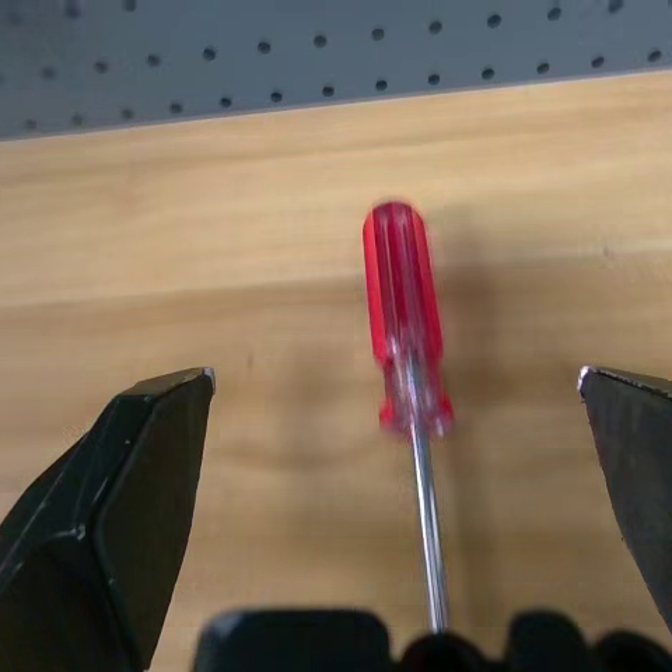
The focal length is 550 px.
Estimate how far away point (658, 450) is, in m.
0.079
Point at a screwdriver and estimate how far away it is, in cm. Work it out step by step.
Location: (403, 336)
Endpoints: (381, 420), (452, 410)
Span in the image = √((452 − 381)² + (420 − 410)²) = 72 px
Actual span ≈ 2.0 cm
Distance from the camera = focal length × actual span / span in the image = 550 × 2.0 / 72 = 15.3 cm
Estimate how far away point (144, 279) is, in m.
0.212
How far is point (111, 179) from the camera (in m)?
0.244
